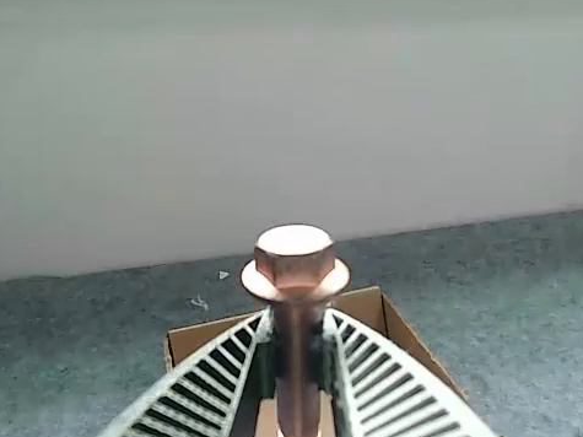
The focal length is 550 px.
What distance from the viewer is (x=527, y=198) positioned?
58.6 centimetres

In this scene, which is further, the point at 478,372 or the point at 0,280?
the point at 0,280

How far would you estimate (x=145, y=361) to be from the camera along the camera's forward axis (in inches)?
15.78

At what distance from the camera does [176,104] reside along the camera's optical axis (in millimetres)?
457

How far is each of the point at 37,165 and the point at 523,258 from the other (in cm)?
43.7

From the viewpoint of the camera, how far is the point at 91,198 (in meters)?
0.474

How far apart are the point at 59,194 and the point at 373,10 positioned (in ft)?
0.983

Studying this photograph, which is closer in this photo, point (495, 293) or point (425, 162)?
point (495, 293)

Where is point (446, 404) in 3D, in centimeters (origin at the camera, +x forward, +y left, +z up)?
(9.3, -2.7, -3.2)

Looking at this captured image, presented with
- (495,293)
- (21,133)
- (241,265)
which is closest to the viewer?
(21,133)

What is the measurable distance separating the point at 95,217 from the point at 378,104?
26.7cm

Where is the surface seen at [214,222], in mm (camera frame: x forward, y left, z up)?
(511, 71, -4)

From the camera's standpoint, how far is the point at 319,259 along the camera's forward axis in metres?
0.114

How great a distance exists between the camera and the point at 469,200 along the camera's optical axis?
1.869 feet

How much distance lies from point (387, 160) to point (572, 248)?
206 millimetres

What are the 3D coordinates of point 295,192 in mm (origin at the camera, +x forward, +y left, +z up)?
(517, -3, 25)

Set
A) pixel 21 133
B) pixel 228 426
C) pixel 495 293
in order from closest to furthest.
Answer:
pixel 228 426 → pixel 21 133 → pixel 495 293

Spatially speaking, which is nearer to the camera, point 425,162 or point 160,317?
point 160,317

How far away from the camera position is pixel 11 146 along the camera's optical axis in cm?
44.2

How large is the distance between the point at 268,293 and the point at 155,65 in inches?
14.43

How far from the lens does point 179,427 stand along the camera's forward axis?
93 mm

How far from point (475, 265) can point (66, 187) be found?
366mm

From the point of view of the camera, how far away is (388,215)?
1.817 ft
